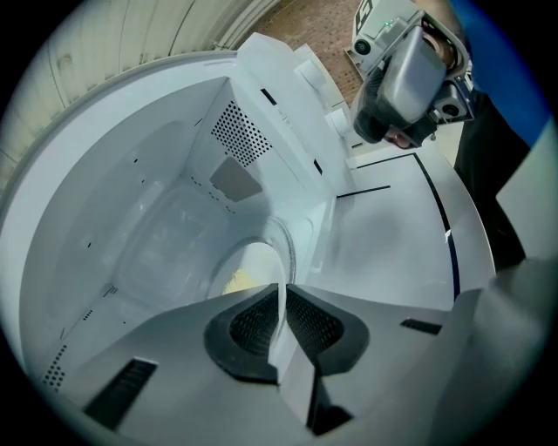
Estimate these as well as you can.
Give me the range from the camera to point (266, 199).
Options: 98 cm | 22 cm | 46 cm
Answer: 22 cm
From the camera's point of view, is point (218, 107) more than 20 cm away?
Options: Yes | No
Answer: No
How far is point (234, 148) beyond point (389, 264) as seen from the camera?
Options: 7 cm | 3 cm
Answer: 3 cm
Depth to point (195, 131), please.
Options: 25 cm | 13 cm | 7 cm
Answer: 13 cm
